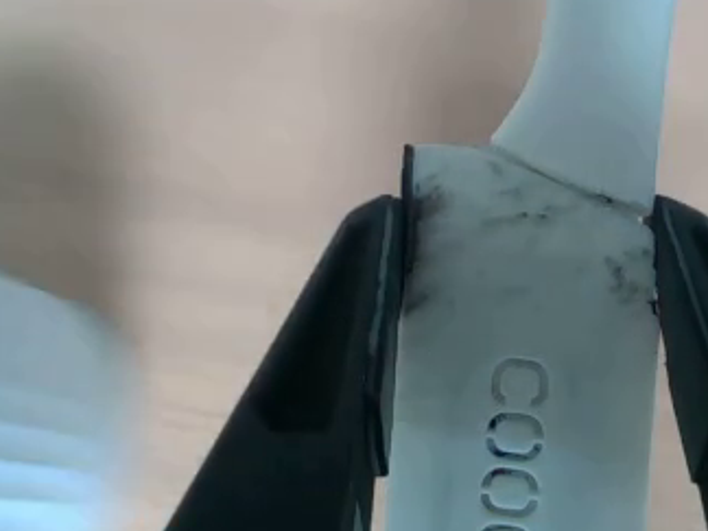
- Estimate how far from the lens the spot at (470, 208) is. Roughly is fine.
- Approx. 12 cm
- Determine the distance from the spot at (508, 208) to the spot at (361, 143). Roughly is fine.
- Approx. 34 cm
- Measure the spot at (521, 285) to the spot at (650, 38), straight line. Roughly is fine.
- Approx. 5 cm
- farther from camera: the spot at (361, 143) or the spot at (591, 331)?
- The spot at (361, 143)
